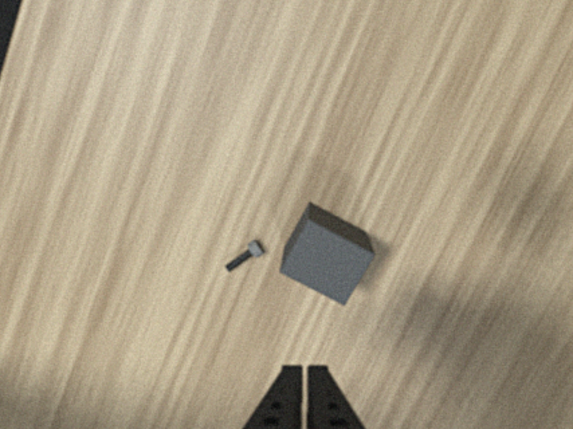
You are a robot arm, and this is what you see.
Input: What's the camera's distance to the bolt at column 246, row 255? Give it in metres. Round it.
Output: 0.34m
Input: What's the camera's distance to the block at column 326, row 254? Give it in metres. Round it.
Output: 0.29m
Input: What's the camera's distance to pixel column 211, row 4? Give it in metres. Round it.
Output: 0.31m
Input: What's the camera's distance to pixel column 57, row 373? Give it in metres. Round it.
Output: 0.37m
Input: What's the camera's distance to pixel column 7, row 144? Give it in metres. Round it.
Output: 0.34m
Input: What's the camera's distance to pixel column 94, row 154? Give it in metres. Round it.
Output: 0.34m
